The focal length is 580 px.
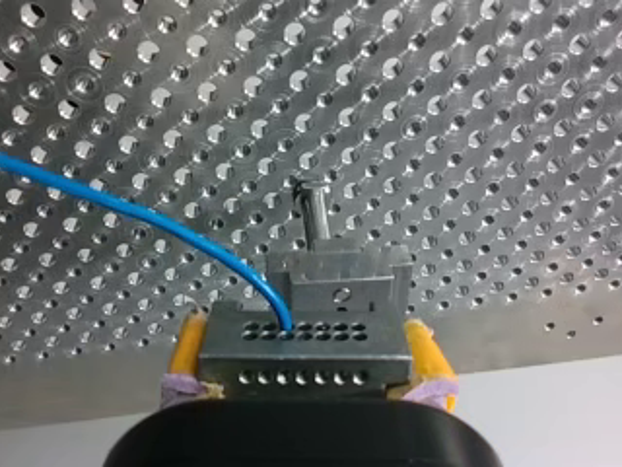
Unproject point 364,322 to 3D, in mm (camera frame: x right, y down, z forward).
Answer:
(11, 19, 123)

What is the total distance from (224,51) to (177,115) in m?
0.036

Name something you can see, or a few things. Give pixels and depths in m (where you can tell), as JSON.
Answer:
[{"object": "blue cable", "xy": [78, 191]}, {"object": "table", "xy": [514, 146], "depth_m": 0.284}, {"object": "holder", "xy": [341, 271], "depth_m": 0.173}, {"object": "connector", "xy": [296, 370], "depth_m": 0.112}]

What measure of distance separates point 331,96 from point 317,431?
20.1 centimetres

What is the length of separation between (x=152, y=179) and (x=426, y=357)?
19.3cm

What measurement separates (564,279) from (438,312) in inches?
2.91

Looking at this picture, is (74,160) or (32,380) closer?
(74,160)

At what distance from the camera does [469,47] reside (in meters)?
0.252

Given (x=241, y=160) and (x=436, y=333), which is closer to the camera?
(x=241, y=160)

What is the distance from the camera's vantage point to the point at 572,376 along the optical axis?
18.89 inches

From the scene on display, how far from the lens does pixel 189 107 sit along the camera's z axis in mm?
257

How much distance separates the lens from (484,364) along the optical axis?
384mm

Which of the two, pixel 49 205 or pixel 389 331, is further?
pixel 49 205

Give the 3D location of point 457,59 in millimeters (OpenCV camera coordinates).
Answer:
(63, -74, 254)

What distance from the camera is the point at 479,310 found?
0.352 m

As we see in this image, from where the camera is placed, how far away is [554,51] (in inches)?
10.09

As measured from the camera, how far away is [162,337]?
1.130ft

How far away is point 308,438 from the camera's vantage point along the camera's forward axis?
0.254 feet
